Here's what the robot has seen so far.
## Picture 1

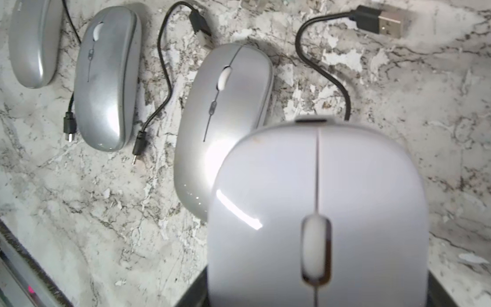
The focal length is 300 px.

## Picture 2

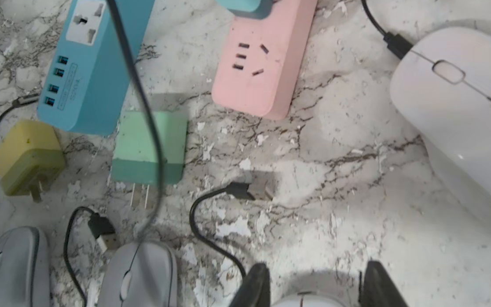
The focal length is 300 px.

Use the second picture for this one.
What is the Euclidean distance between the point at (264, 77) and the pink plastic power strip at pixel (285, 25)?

~3.0 centimeters

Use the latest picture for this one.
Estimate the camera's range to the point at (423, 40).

~13.8 centimeters

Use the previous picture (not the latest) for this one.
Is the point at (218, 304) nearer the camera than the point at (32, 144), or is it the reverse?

The point at (218, 304)

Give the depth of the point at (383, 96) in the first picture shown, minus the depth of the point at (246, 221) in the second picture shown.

-5.0 centimeters

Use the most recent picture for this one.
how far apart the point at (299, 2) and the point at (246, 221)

~13.0 centimeters

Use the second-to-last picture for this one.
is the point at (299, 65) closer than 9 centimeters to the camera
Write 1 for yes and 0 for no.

0

